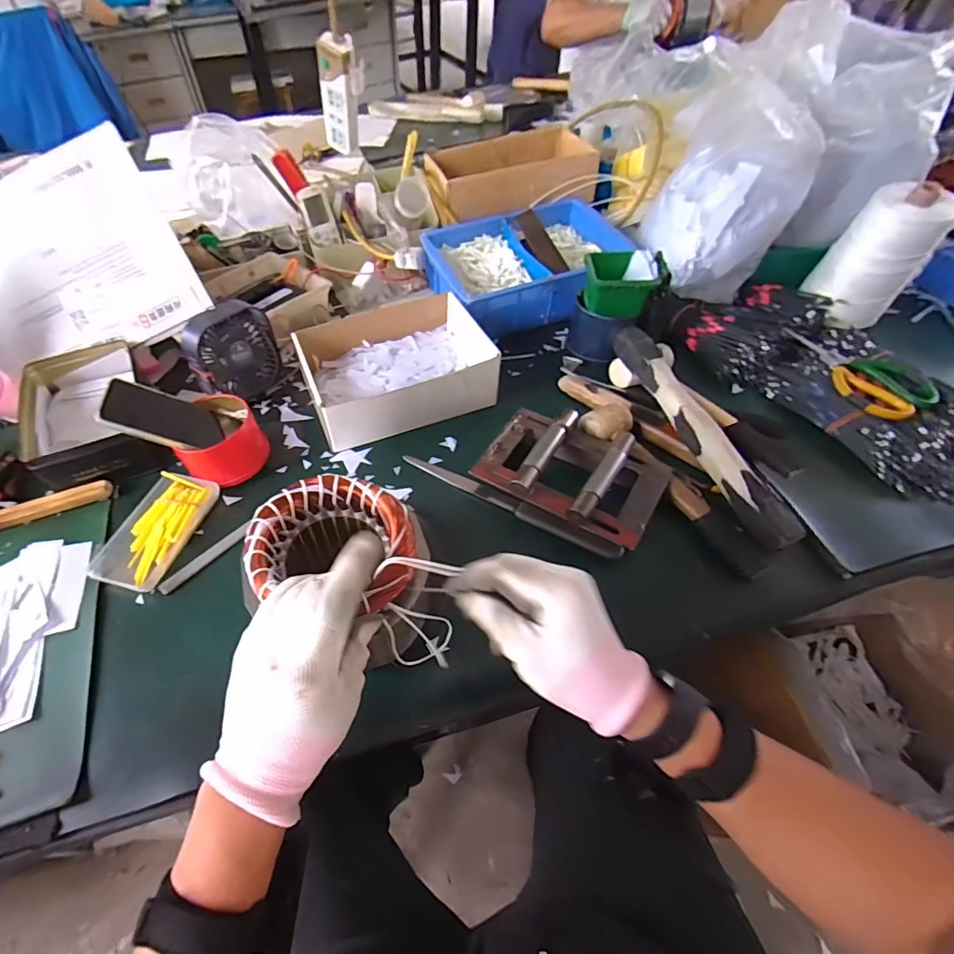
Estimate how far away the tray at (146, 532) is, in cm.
54.3
